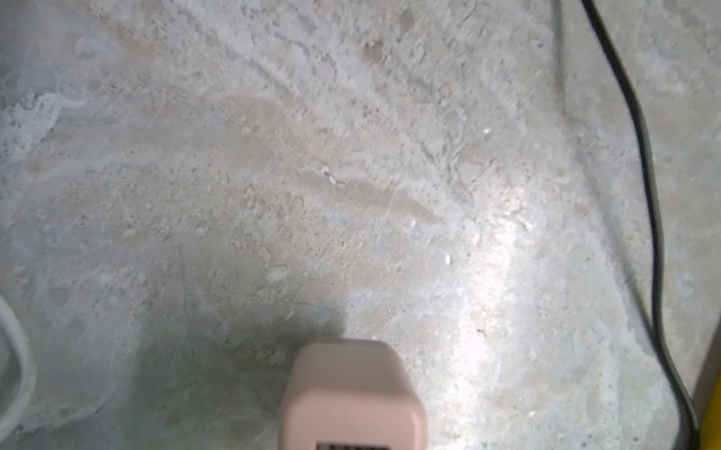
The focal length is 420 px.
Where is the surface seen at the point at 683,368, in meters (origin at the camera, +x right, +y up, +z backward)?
(0.124, -0.052, -0.162)

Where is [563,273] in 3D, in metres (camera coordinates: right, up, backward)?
(0.072, -0.017, -0.151)

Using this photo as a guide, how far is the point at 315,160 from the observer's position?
0.433 ft

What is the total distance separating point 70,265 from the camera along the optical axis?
11.6 centimetres

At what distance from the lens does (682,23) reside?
16.1 centimetres

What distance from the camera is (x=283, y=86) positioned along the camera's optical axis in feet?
0.426

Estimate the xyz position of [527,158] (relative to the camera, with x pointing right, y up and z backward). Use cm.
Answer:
(5.7, 2.0, -14.8)

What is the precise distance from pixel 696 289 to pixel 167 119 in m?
0.195

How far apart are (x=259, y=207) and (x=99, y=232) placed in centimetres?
4.6

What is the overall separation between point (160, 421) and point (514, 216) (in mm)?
131

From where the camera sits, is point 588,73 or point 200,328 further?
point 588,73

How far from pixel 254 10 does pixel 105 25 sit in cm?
4.1

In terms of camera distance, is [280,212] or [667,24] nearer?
[280,212]

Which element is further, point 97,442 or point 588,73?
point 588,73

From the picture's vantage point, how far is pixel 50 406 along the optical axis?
11.5 centimetres

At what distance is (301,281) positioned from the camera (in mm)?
131

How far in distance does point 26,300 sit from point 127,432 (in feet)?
0.152

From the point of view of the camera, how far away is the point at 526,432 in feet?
0.482

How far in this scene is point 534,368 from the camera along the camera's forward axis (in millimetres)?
148

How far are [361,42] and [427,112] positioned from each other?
0.095ft

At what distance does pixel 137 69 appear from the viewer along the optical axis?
0.396 feet
